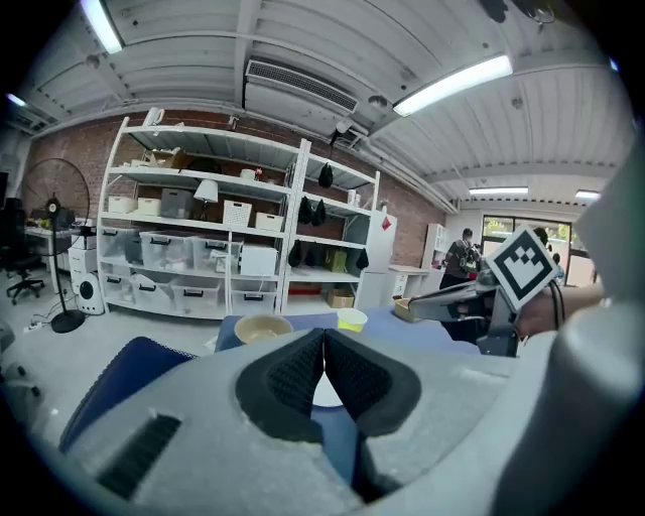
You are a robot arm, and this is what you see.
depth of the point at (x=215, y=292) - 116 cm
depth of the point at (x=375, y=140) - 223 cm
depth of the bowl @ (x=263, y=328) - 33 cm
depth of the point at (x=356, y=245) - 182 cm
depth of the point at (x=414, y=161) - 260 cm
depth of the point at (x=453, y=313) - 14 cm
